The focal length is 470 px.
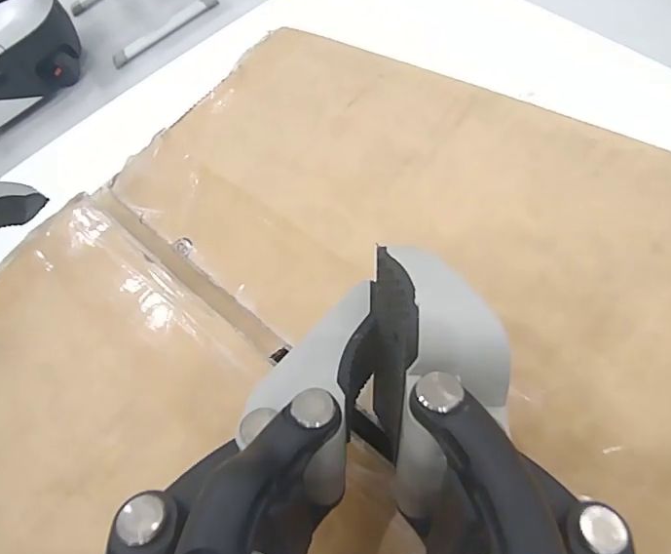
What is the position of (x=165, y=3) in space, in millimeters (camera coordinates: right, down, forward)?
(-741, -1158, 2035)

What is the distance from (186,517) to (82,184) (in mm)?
518

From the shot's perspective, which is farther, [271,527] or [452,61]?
[452,61]

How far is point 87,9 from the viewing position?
2236mm

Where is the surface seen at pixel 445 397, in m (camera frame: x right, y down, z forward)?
(0.019, 0.022, 0.083)

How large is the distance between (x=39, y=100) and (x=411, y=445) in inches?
90.62

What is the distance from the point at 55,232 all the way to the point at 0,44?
1.973 metres

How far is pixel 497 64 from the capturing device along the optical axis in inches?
16.04

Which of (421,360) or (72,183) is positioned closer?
(421,360)

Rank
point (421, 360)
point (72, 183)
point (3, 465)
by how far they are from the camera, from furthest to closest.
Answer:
point (72, 183), point (3, 465), point (421, 360)

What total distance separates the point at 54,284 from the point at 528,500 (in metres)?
0.188

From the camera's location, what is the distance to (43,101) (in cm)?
190.7

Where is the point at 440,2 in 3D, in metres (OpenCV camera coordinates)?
(0.104, -0.286, 0.478)

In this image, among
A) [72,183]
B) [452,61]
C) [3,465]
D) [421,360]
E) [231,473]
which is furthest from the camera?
[72,183]

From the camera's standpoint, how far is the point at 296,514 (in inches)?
3.23

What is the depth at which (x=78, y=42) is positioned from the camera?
185.2 cm

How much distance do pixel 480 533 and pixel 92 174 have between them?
54.8cm

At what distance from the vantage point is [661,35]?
114.9 centimetres

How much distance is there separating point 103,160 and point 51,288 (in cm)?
38.3

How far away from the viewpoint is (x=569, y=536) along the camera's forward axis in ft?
0.212

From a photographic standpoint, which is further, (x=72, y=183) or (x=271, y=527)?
(x=72, y=183)

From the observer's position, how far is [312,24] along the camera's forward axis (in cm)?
53.1

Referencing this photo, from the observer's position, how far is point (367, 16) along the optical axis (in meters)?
0.506
